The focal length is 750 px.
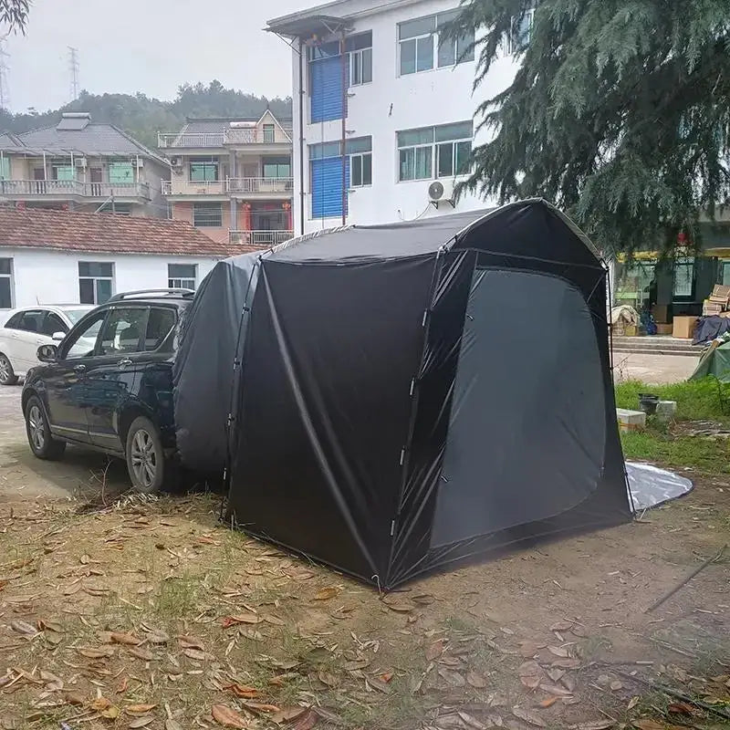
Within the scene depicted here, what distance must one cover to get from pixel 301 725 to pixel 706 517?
3761mm

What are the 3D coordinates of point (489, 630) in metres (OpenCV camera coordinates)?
(0.62, 1.31, 3.73)

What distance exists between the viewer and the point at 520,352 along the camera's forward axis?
488 centimetres

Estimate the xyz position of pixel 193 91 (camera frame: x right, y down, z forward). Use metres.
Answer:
(-17.18, -27.44, 75.69)

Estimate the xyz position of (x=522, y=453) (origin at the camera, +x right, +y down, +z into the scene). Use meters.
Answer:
(1.03, 0.58, 4.93)

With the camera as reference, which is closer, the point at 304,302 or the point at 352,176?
the point at 304,302

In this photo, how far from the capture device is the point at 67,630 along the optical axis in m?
3.68

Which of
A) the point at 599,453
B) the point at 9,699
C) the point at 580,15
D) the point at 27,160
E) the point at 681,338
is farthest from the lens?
the point at 27,160

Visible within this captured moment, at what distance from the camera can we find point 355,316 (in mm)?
4453

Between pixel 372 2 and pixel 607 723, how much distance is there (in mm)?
24543

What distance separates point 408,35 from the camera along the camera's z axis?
78.3 ft

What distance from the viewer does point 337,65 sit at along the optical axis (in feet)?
83.4

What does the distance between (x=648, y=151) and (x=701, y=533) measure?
3.80 metres

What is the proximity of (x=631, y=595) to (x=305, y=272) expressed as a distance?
2712mm

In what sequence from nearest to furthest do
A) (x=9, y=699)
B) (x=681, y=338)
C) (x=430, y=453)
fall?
(x=9, y=699) < (x=430, y=453) < (x=681, y=338)

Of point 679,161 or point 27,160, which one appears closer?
point 679,161

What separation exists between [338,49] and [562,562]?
2393 cm

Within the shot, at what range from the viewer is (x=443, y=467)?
4.41 meters

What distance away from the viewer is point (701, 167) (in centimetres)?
775

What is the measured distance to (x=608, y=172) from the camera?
284 inches

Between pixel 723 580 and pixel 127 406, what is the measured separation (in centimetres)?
459

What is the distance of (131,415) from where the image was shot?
6.30 m

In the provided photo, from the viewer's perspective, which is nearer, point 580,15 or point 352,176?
point 580,15
